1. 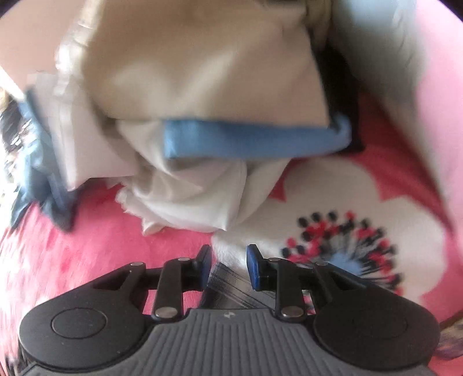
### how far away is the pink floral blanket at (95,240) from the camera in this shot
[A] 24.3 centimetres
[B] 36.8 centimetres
A

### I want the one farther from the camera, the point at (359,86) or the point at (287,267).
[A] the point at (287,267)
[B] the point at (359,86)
B

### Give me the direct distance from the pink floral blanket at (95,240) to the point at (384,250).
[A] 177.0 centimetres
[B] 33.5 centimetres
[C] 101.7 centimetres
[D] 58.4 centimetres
B

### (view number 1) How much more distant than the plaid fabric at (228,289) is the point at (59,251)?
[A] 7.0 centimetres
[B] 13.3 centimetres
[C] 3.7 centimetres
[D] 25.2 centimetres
A

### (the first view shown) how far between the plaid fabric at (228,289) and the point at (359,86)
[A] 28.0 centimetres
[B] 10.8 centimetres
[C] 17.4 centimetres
A

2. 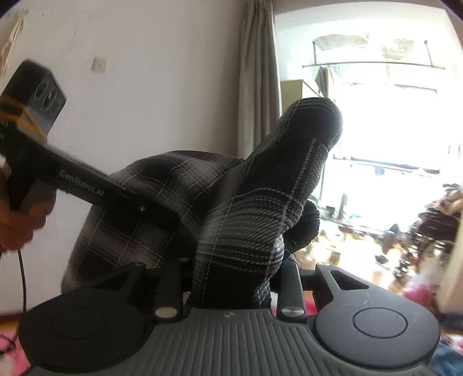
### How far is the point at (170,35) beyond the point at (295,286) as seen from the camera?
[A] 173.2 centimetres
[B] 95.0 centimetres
B

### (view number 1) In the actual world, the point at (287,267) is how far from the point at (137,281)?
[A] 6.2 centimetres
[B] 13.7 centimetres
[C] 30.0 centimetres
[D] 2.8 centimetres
A

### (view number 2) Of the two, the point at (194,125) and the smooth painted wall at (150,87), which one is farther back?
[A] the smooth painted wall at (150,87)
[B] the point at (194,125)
B

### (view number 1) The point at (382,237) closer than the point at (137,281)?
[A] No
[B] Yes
A

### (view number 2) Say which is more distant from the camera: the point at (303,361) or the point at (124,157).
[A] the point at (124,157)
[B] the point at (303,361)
A

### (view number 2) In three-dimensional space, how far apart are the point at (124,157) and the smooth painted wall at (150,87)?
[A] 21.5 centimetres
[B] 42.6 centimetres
B

